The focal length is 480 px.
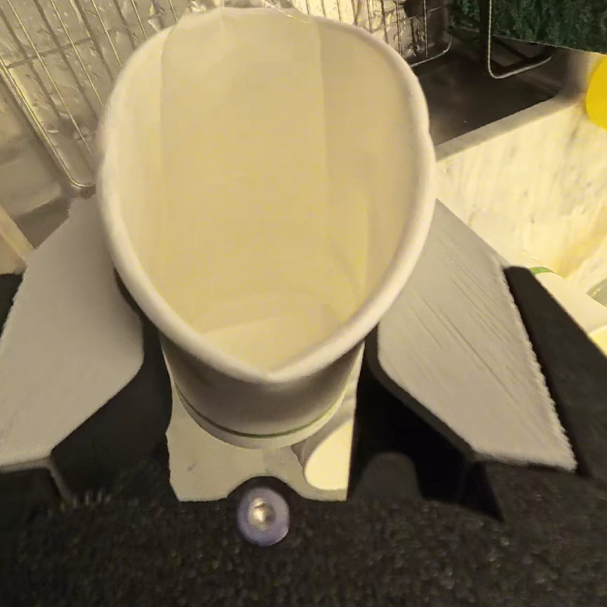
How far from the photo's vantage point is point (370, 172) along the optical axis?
12.5cm

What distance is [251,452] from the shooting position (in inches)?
21.79

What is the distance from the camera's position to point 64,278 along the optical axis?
0.086 m

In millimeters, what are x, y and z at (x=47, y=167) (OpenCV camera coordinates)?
(-238, -129, 416)

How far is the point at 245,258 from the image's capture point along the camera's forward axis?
16.4 centimetres

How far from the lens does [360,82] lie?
0.117 metres

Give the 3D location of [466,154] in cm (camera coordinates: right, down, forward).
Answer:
(12.5, -12.0, 36.8)

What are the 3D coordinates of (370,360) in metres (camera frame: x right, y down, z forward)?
(0.010, 0.007, 0.078)

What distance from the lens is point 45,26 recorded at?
0.342 metres

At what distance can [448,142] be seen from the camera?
37.4cm

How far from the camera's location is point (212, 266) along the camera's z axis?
0.531 feet

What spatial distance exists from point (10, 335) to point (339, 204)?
0.094 metres

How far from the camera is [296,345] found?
152 millimetres
